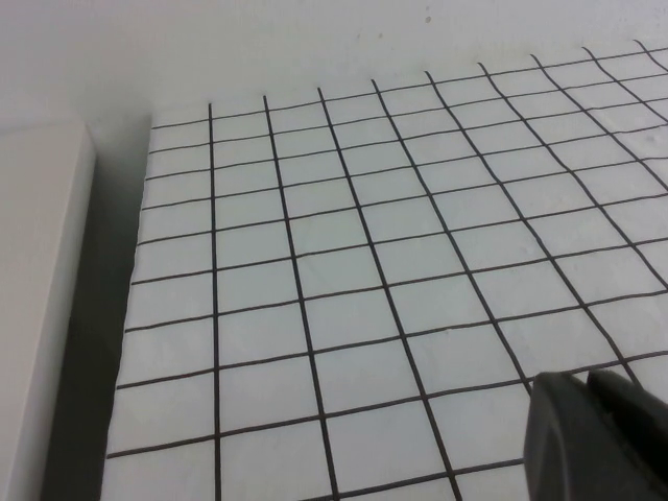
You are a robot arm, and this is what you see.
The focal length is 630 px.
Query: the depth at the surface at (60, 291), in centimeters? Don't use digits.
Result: forty-two centimetres
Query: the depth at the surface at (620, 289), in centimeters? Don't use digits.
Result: thirty-six centimetres
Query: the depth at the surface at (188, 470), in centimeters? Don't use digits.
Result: twenty-nine centimetres
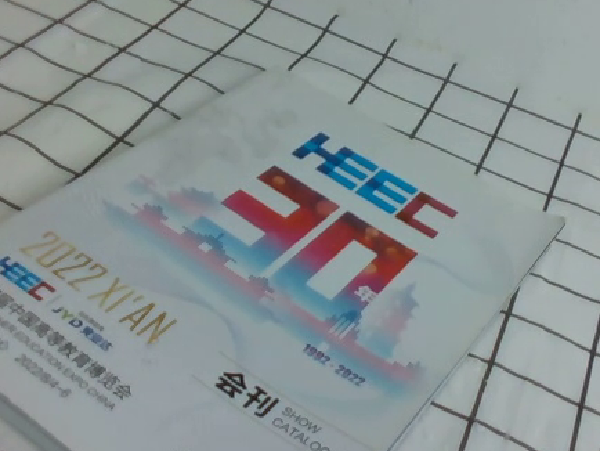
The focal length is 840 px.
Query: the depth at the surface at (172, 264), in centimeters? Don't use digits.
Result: forty-one centimetres
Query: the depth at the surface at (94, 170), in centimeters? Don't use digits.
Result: forty-five centimetres
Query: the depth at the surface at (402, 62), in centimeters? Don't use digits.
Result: sixty centimetres
